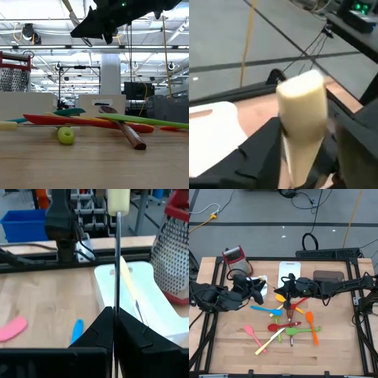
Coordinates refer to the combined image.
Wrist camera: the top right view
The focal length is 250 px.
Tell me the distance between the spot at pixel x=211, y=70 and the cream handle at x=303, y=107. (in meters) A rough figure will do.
approx 2.13 meters

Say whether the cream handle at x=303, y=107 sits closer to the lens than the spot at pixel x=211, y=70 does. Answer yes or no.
Yes

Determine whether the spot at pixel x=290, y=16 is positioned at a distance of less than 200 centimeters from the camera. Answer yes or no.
No

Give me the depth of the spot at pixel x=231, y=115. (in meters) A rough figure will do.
Looks like 0.51 meters.

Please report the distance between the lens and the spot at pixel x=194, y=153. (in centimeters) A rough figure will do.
Around 41 centimeters.

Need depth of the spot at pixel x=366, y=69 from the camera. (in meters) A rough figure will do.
I'd estimate 3.29 meters.

